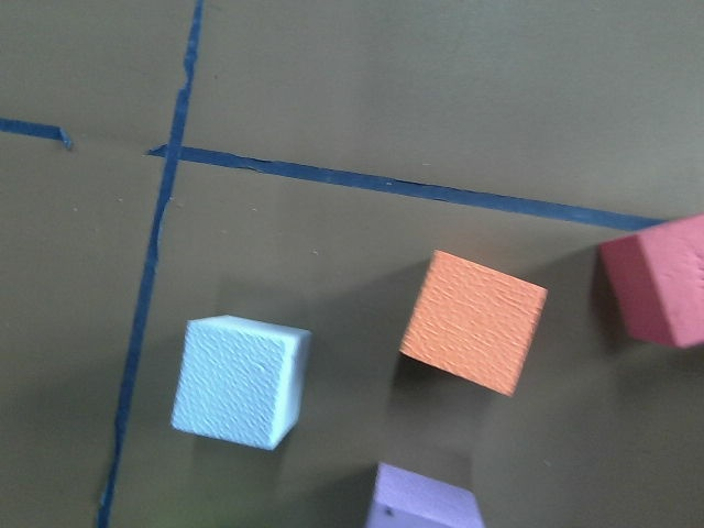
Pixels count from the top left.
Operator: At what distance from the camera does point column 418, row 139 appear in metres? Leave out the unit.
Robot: 0.337
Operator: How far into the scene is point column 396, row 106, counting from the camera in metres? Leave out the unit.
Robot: 0.339
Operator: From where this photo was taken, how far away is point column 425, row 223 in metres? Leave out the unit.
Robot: 0.334
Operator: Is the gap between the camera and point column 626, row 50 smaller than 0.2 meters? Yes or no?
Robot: no
